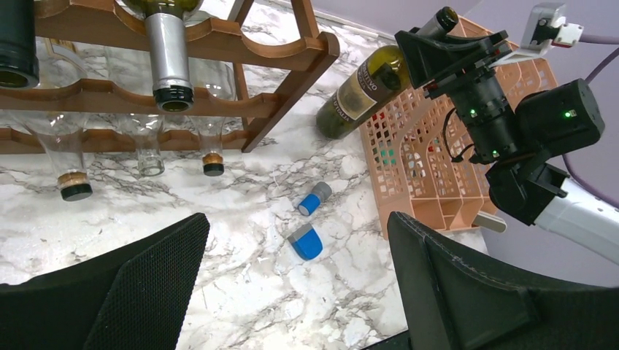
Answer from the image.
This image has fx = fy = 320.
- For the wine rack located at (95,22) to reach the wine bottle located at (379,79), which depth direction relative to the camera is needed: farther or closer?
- farther
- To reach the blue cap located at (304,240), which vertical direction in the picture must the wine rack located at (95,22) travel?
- down
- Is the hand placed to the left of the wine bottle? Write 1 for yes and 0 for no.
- 1
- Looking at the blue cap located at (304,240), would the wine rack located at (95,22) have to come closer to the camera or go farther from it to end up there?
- farther
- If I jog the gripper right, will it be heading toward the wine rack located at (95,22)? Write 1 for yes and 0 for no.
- 0
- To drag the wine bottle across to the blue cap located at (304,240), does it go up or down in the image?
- down
